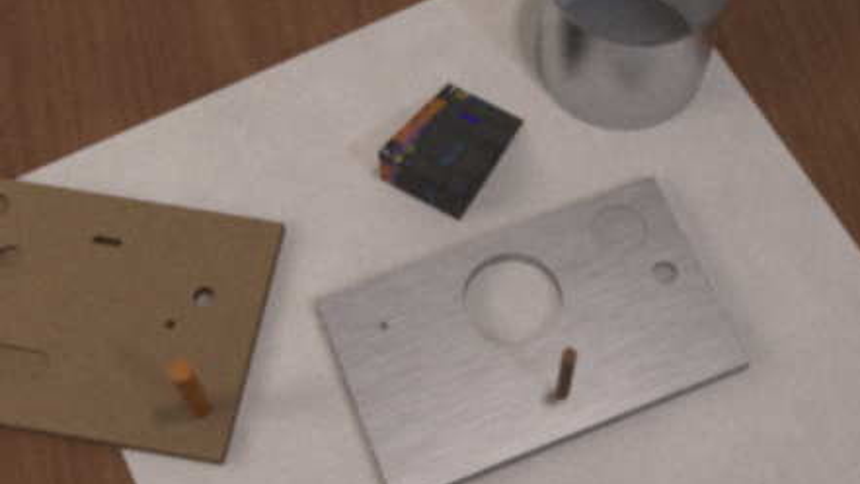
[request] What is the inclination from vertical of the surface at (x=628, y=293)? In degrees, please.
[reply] 90
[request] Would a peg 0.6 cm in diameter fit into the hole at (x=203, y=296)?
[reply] yes
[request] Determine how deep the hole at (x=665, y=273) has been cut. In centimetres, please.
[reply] 0.7
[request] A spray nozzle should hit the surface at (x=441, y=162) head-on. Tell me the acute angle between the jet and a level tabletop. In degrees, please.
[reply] 65
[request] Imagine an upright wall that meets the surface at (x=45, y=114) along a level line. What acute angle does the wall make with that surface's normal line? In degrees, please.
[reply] 0
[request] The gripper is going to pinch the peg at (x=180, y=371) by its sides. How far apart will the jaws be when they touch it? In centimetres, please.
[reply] 1.0
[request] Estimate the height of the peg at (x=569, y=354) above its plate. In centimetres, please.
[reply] 5.4
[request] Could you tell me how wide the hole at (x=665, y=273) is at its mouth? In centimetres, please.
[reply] 1.3
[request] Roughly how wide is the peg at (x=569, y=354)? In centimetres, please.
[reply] 0.7
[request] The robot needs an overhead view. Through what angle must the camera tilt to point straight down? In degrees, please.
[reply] 25
